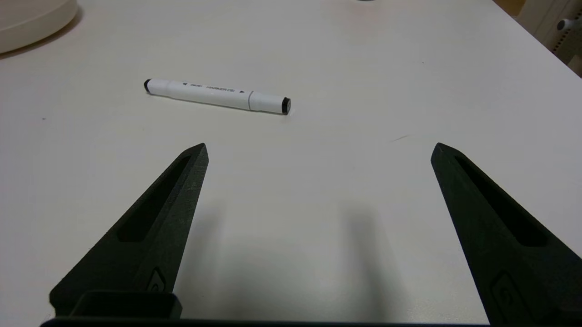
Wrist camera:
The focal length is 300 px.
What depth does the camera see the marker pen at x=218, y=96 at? Roughly 10.4 inches
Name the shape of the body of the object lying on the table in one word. Cylindrical
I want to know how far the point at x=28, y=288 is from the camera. Roughly 6.5 inches
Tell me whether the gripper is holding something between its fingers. No, it's empty.
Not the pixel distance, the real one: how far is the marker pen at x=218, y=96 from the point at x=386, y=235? Roughly 7.2 inches
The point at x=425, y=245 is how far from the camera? Roughly 7.0 inches
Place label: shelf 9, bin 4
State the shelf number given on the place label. Shelf 9
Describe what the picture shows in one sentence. A white marker with black ends lies on a white table, seen between two dark gripper fingers.
